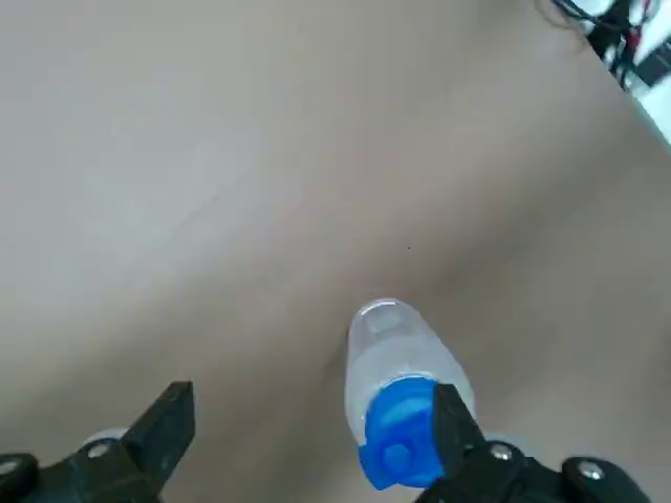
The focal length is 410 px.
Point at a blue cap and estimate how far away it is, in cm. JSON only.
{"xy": [399, 455], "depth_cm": 22.9}
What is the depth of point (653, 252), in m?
0.46
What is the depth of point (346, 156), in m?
0.47
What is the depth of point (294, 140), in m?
0.47
